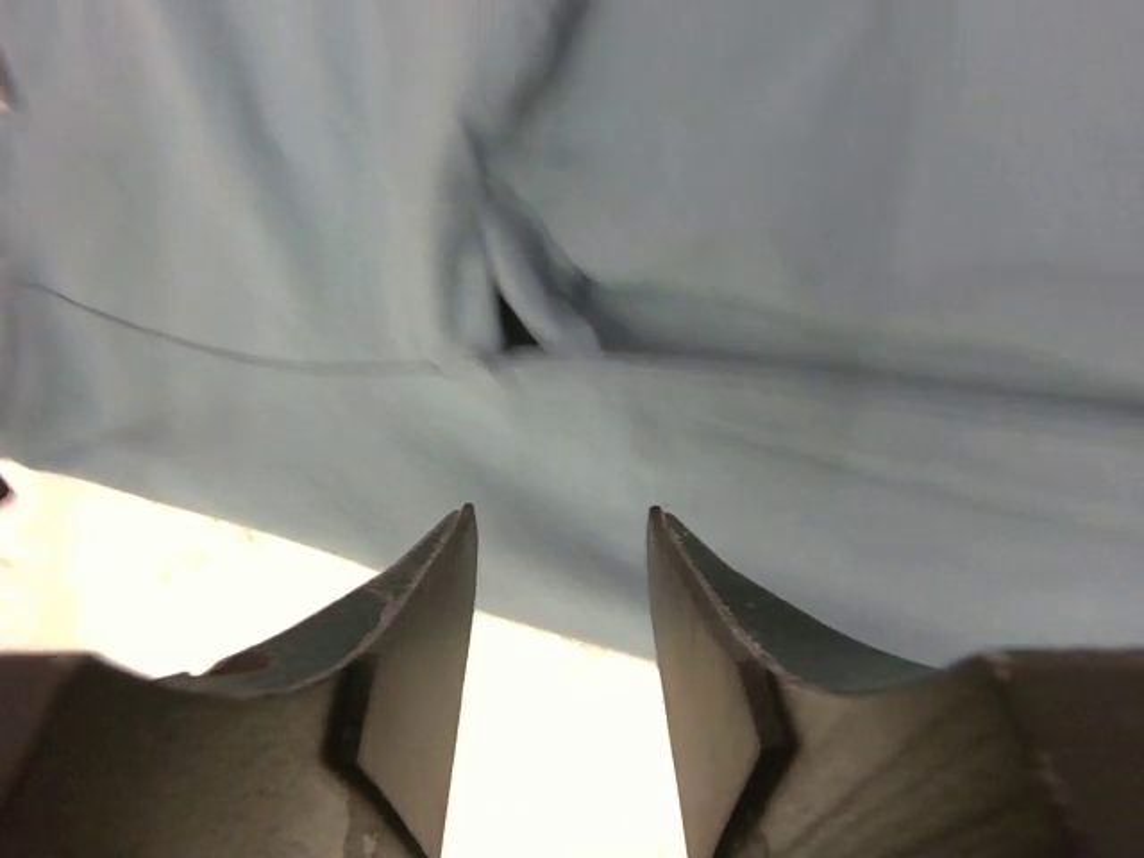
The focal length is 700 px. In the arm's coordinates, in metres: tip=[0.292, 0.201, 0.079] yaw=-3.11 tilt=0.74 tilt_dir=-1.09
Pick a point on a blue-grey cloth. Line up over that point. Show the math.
Blue-grey cloth: pixel (812, 245)
Where the gripper would land: (643, 457)
Gap right in the picture ≈ 0.045 m
Gap up in the picture ≈ 0.061 m
Picture right, in the arm's axes = (cos(yaw), sin(yaw)) = (cos(-3.11), sin(-3.11)) = (-1.000, -0.032)
Picture up, in the arm's axes = (-sin(yaw), cos(yaw)) = (0.032, -1.000)
Move = gap right × picture right + gap up × picture up = 0.045 × (-1.000, -0.032) + 0.061 × (0.032, -1.000) = (-0.043, -0.062) m
Target = tip + move = (0.292, 0.201) + (-0.043, -0.062) = (0.249, 0.139) m
Length of the move = √((-0.043)² + (-0.062)²) = 0.075 m
Already lined up (within 0.02 m)? 0.075 ≥ 0.02, so no
